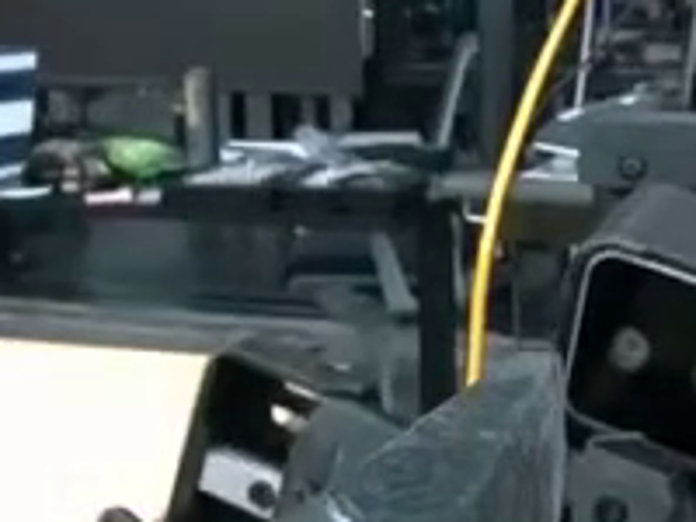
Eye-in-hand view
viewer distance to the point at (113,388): 1.16 m
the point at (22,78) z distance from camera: 2.30 m
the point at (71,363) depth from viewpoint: 1.24 m
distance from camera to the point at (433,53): 3.24 m
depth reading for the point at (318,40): 3.12 m
